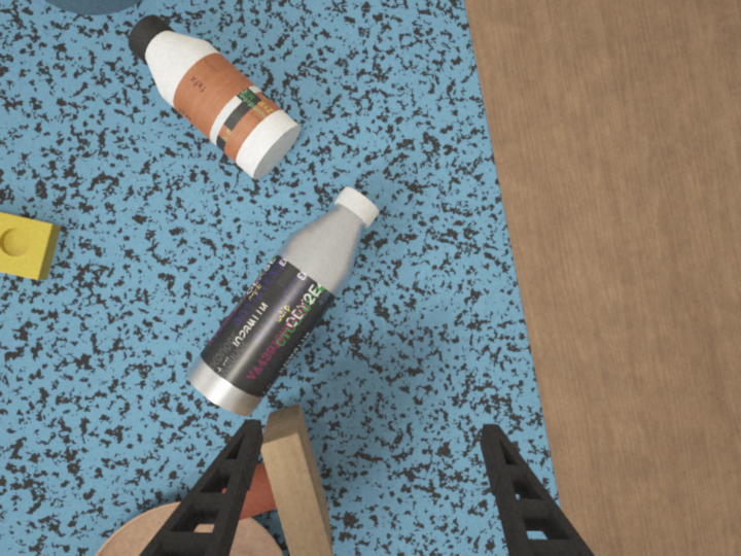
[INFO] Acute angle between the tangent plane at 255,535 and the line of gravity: 55°
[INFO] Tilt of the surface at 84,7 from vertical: 5°
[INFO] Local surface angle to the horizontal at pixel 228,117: 19°
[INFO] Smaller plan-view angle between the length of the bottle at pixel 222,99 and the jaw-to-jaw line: 40°
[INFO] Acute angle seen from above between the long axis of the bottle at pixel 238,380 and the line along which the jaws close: 55°
